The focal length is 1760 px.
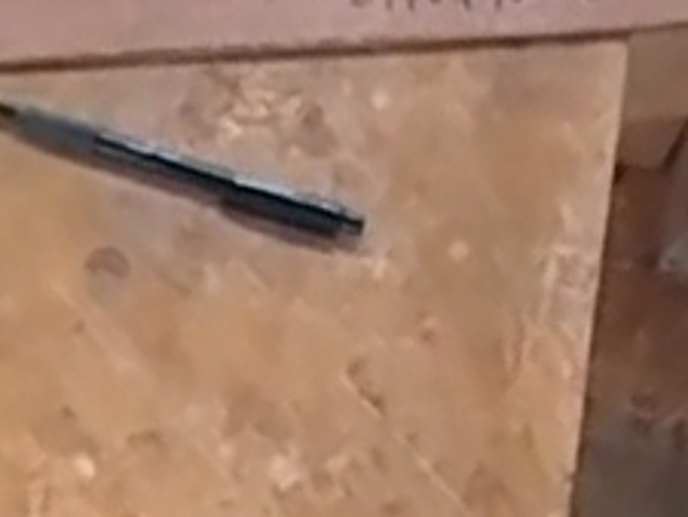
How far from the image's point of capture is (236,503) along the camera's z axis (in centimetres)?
57.5

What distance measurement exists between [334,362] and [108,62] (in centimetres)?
13.2

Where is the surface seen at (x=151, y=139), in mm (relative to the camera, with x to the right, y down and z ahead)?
(-66, -41, 601)

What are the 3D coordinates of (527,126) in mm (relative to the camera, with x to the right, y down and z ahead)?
(65, -46, 620)

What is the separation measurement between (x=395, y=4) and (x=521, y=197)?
0.270 feet

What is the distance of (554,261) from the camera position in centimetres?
60.5

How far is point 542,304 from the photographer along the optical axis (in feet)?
1.971

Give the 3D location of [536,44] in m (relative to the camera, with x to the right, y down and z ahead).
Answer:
(0.069, -0.076, 0.625)

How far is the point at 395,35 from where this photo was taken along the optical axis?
620mm

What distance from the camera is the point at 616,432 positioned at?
1344mm

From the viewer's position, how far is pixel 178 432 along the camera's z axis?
1.903 feet

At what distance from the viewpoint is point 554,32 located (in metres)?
0.624

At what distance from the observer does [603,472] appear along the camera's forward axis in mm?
1334

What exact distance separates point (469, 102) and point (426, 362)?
9.6 centimetres

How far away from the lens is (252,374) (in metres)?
0.588

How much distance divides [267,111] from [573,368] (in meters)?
0.137

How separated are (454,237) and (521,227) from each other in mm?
24
